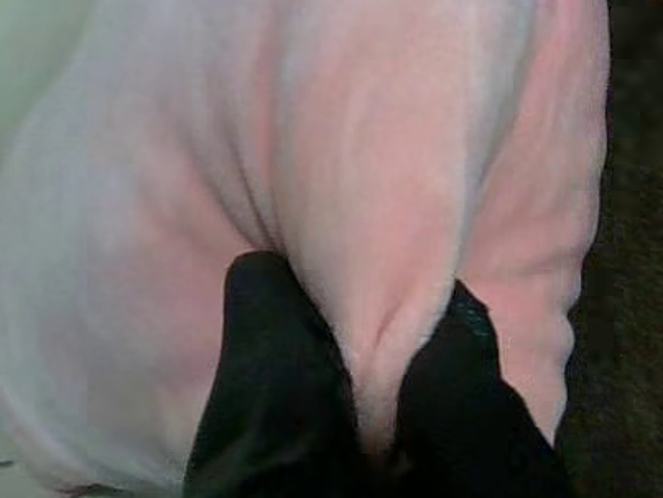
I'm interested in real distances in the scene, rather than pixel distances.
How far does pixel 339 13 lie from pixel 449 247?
3.0cm

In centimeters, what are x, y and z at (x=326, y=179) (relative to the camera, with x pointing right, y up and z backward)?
(-0.1, 0.7, -7.0)

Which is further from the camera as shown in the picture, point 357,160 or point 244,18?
point 244,18

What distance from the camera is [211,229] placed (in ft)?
0.364

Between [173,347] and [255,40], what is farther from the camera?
[173,347]

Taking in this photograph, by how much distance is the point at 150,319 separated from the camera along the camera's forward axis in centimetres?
12.3

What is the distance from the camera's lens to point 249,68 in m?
0.090

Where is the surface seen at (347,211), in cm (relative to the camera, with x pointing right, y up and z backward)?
(0.2, 0.4, -6.7)

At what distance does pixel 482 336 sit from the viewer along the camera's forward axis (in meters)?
0.068

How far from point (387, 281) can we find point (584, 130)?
6.1 cm

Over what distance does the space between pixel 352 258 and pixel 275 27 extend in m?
0.037

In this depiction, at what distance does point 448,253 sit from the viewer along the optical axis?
67 mm

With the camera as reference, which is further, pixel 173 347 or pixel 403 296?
pixel 173 347

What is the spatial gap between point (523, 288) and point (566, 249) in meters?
0.013

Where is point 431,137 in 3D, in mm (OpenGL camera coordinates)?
(10, 11, -68)

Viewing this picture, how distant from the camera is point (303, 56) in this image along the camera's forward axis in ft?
0.254

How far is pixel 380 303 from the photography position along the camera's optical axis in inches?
2.55

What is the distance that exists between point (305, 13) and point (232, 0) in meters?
0.023

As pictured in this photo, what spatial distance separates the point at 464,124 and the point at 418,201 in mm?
10

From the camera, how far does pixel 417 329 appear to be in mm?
64

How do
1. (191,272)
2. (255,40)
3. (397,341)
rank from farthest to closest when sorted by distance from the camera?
(191,272) → (255,40) → (397,341)

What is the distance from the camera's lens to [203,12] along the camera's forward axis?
107mm

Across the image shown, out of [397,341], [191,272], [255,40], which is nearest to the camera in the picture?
[397,341]
